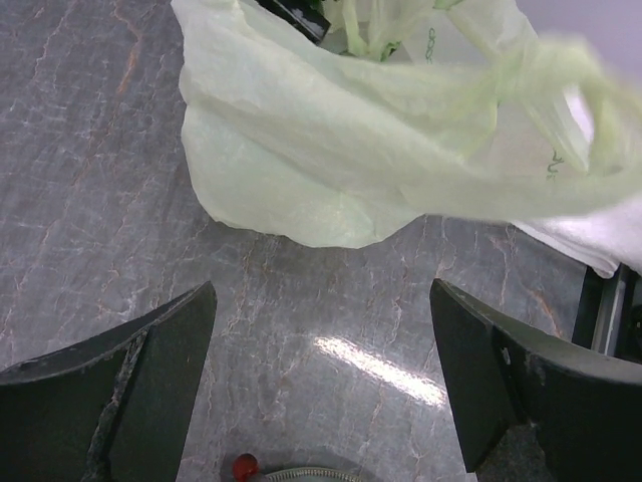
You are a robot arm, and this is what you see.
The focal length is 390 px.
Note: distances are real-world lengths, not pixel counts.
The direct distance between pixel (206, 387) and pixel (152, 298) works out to 9.0 cm.
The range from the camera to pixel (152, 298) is 34.5 cm.
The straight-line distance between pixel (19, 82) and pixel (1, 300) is 21.9 cm.
